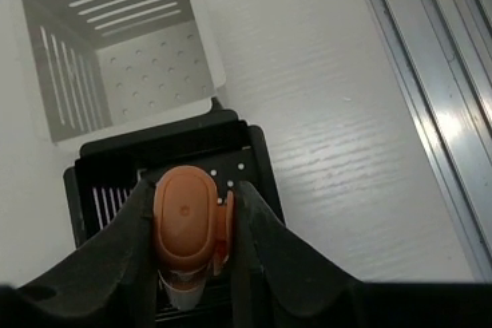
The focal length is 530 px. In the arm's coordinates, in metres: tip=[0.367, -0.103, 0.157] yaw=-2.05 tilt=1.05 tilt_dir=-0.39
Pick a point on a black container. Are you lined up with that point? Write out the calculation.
Black container: at (217, 143)
Going straight down, the gripper lands at: (195, 194)
Gap right in the picture ~ -0.003 m
Gap up in the picture ~ 0.025 m
Picture right, in the arm's axes = (cos(yaw), sin(yaw)) = (cos(-2.05), sin(-2.05)) = (-0.461, -0.887)
Picture up, in the arm's axes = (-sin(yaw), cos(yaw)) = (0.887, -0.461)
Move = gap right * picture right + gap up * picture up = -0.003 * (-0.461, -0.887) + 0.025 * (0.887, -0.461) = (0.024, -0.009) m
New position = tip + move = (0.367, -0.103) + (0.024, -0.009) = (0.391, -0.112) m
Length of the move = sqrt(0.024**2 + (-0.009)**2) = 0.026 m
Lined up (within 0.02 m)? 0.026 >= 0.02, so no
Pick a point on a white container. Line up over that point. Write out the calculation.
White container: at (125, 54)
Going straight down, the gripper lands at: (195, 194)
Gap right in the picture ~ -0.071 m
Gap up in the picture ~ 0.096 m
Picture right, in the arm's axes = (cos(yaw), sin(yaw)) = (cos(-2.05), sin(-2.05)) = (-0.461, -0.887)
Picture up, in the arm's axes = (-sin(yaw), cos(yaw)) = (0.887, -0.461)
Move = gap right * picture right + gap up * picture up = -0.071 * (-0.461, -0.887) + 0.096 * (0.887, -0.461) = (0.118, 0.019) m
New position = tip + move = (0.367, -0.103) + (0.118, 0.019) = (0.485, -0.084) m
Length of the move = sqrt(0.118**2 + 0.019**2) = 0.120 m
Already lined up (within 0.02 m)? 0.120 >= 0.02, so no
